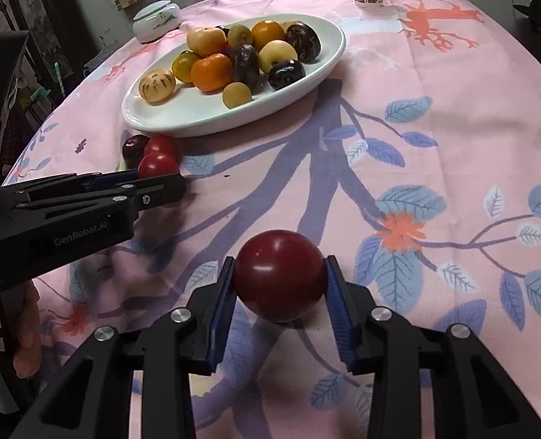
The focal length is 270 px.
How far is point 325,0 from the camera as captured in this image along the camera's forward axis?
0.386m

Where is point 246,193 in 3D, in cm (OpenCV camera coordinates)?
(-1.6, -1.7, 18.1)

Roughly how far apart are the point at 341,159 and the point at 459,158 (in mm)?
84

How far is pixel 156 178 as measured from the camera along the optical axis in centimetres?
15.5

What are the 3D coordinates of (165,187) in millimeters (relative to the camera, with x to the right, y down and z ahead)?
(-66, -19, 160)

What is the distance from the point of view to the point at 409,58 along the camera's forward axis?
0.714 ft

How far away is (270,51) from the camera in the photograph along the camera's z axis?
8.60 inches

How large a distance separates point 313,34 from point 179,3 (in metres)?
1.275

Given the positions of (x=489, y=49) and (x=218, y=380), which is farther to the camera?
(x=489, y=49)

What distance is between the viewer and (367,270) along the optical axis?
13.2 cm

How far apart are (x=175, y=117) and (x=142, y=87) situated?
66 millimetres

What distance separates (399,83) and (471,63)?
0.338 ft

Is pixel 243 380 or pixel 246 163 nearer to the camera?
pixel 243 380

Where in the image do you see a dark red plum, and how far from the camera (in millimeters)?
(279, 276), 104 millimeters

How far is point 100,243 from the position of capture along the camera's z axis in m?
0.098

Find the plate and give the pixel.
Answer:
(321,67)

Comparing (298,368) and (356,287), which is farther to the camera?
(298,368)

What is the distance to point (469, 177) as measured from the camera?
13.7 centimetres

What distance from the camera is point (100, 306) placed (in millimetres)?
156
